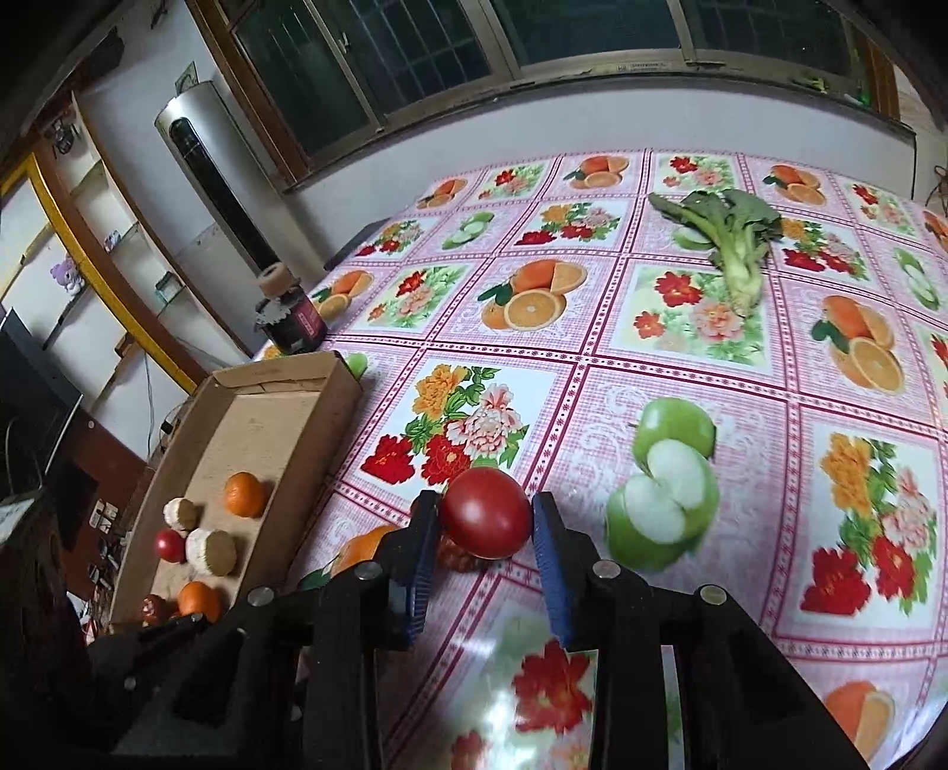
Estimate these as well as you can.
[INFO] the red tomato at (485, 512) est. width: 2.9 centimeters
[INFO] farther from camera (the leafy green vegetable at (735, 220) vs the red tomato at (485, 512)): the leafy green vegetable
